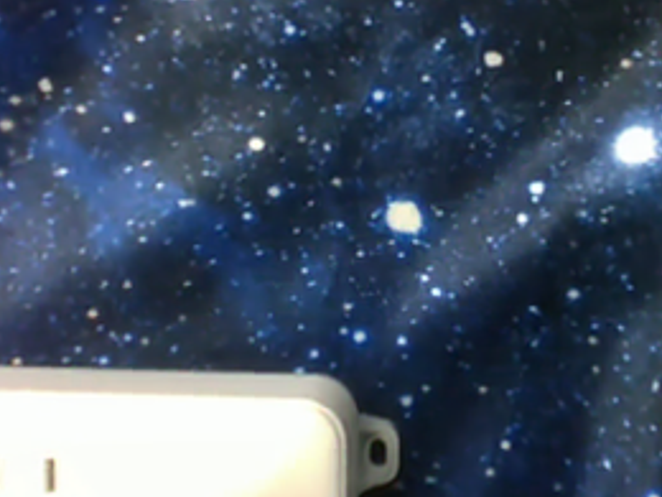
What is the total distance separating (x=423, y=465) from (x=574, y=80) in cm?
9.5

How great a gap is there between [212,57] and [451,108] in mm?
56

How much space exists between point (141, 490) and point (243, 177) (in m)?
0.072

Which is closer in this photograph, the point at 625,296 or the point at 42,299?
the point at 625,296

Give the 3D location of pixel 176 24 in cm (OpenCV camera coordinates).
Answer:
(-3.5, -5.1, 26.4)

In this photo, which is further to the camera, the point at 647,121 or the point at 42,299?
the point at 42,299

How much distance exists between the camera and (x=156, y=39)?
0.265m

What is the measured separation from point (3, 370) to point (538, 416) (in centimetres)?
12.2

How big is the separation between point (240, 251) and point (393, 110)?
0.048m

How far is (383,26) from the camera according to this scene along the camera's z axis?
257 mm

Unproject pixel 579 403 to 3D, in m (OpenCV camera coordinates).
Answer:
(0.057, 0.035, 0.261)

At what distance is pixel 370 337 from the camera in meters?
0.266

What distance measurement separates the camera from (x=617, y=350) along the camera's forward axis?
0.257 metres

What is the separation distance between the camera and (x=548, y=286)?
25.8 centimetres

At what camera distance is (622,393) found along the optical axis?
25.8cm

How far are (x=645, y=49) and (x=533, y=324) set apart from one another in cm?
6.6

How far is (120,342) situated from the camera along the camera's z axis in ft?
0.904

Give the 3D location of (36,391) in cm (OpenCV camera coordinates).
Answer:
(-6.3, 3.0, 25.4)

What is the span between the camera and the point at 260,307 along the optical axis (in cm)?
27.0

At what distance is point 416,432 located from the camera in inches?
10.55
